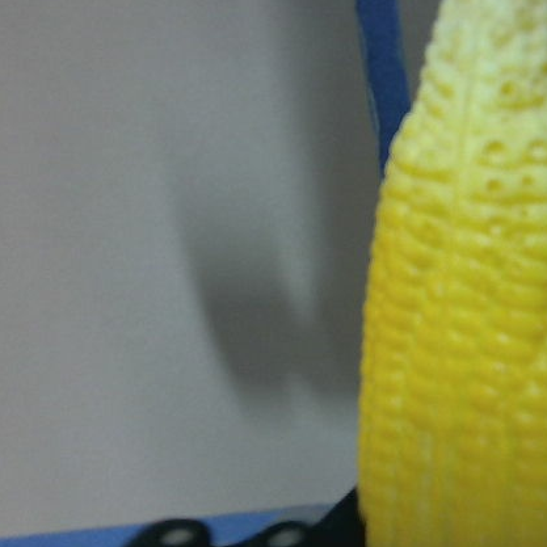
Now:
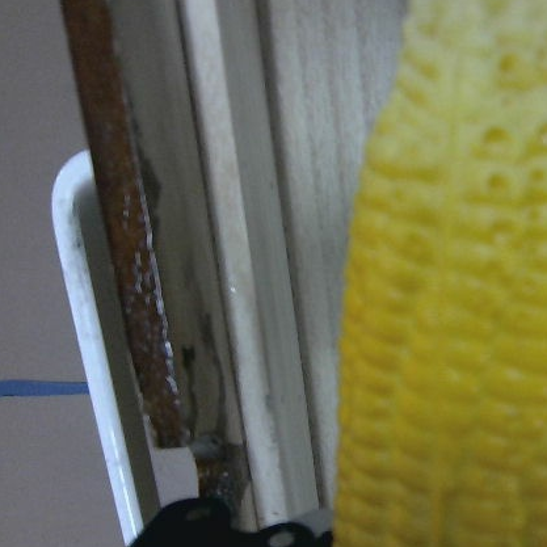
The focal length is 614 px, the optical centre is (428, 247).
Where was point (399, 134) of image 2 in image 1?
moved
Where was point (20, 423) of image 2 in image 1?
out of view
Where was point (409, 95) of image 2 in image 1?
moved
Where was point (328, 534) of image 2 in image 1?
on the gripper
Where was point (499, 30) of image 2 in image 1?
moved
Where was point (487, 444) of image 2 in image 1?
moved
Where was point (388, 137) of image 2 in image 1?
moved
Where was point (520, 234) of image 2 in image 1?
moved
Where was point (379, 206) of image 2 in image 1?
moved
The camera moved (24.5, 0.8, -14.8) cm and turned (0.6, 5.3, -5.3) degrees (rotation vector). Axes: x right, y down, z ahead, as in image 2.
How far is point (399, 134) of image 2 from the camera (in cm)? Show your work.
In image 1: it moved, so can't triangulate
Depth: about 9.5 cm
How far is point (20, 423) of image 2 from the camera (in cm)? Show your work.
In image 1: out of view, so can't triangulate
Depth: about 35.0 cm
